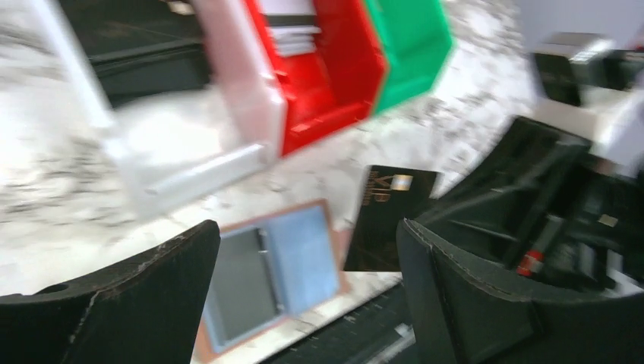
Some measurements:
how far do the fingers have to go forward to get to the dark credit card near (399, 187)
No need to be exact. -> about 6 centimeters
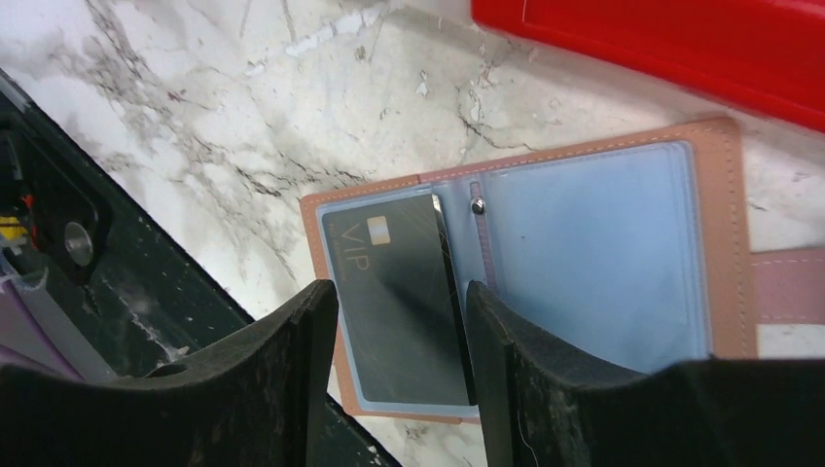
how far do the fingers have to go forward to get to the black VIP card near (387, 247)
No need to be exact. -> about 3 centimeters
